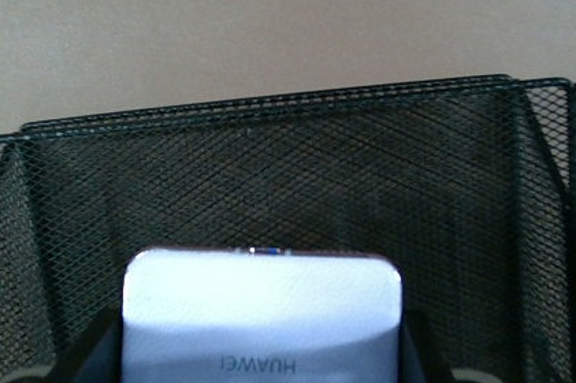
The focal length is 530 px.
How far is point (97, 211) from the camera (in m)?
0.263
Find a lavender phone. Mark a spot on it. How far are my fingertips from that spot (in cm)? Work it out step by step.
Where the fingertips would meet: at (266, 330), depth ~ 16.4 cm
Lavender phone: at (257, 334), depth ~ 13.7 cm
Forward = object depth - fingertip depth = 13.7 - 16.4 = -2.7 cm
Right of the fingertips ~ -0.1 cm
Down from the fingertips ~ -0.9 cm
Distance = sqrt(forward**2 + right**2 + down**2) = sqrt((-2.7)**2 + (-0.1)**2 + (-0.9)**2) = 2.8 cm
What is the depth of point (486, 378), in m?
0.268
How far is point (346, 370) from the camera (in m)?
0.136
